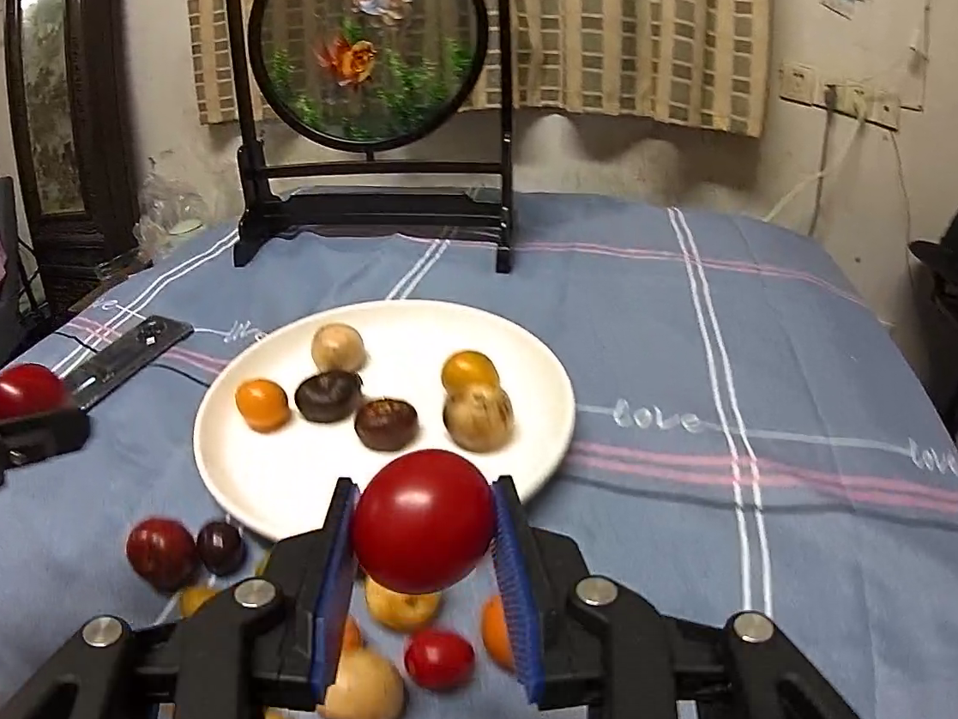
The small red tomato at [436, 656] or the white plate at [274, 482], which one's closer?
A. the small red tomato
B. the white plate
A
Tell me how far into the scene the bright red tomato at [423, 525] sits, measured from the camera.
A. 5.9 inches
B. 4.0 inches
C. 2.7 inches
B
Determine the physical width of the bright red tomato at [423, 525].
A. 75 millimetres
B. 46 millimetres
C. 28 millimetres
C
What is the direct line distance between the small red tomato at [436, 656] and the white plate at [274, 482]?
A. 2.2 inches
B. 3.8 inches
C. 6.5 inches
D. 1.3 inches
C
